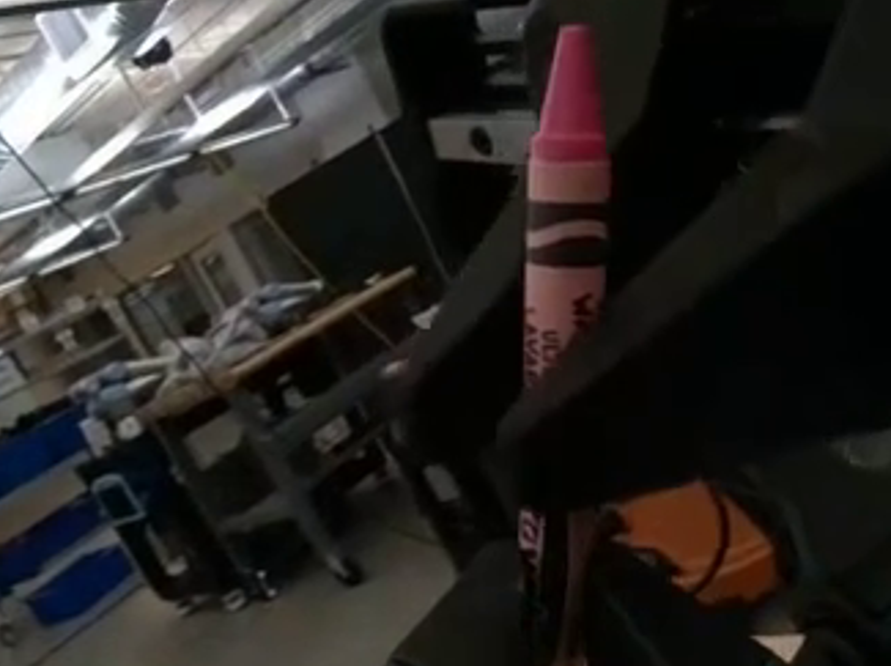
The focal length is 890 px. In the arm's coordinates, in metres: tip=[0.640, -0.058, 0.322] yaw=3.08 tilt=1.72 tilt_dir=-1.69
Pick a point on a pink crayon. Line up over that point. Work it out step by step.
Pink crayon: pixel (568, 152)
Going straight down, the gripper lands at: (563, 590)
Gap right in the image ≈ 0.019 m
Gap up in the image ≈ -0.011 m, after correcting for the viewing angle (in raw pixels, the point is above the landing spot)
Image right, in the arm's axes = (cos(yaw), sin(yaw)) = (cos(3.08), sin(3.08)) = (-0.998, 0.062)
Image up, in the arm's axes = (-sin(yaw), cos(yaw)) = (-0.062, -0.998)
Move = gap right × image right + gap up × image up = 0.019 × (-0.998, 0.062) + (-0.011) × (-0.062, -0.998) = (-0.018, 0.012) m
Target = tip + move = (0.640, -0.058) + (-0.018, 0.012) = (0.622, -0.046) m
Length of the move = √((-0.018)² + 0.012²) = 0.022 m
Lined up already (within 0.02 m)? 0.022 ≥ 0.02, so no
